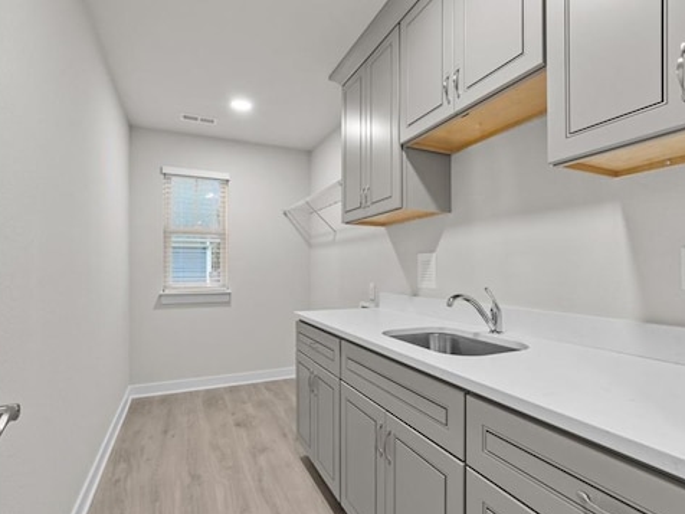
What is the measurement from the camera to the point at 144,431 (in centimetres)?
284

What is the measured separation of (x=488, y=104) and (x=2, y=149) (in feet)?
5.23

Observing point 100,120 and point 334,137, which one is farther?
point 334,137

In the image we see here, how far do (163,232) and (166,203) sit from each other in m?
0.29

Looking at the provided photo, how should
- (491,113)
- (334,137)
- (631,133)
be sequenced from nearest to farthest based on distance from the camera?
(631,133), (491,113), (334,137)

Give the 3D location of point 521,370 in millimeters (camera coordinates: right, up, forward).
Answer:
(501, -318, 1037)

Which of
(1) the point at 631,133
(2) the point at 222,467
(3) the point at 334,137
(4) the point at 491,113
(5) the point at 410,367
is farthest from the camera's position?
(3) the point at 334,137

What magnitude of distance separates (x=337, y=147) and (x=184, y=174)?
1573 millimetres

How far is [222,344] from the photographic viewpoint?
3936mm

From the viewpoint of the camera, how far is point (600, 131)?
1.00m

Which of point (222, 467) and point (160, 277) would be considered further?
point (160, 277)

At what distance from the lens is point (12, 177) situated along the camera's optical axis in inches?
45.7

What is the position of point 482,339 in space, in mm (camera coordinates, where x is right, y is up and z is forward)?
(616, -361, 1631)

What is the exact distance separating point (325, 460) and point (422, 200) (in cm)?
143

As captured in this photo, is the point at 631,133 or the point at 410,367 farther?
the point at 410,367

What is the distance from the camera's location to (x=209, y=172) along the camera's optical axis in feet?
12.8

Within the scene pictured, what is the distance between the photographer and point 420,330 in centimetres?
183

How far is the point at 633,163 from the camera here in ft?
3.74

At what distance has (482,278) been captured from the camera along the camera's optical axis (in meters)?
1.80

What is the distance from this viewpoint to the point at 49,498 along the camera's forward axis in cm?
143

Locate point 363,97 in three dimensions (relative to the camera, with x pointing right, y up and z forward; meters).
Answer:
(0.13, 0.96, 2.26)

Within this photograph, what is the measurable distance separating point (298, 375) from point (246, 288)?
1.86 meters

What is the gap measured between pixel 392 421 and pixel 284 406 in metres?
2.21
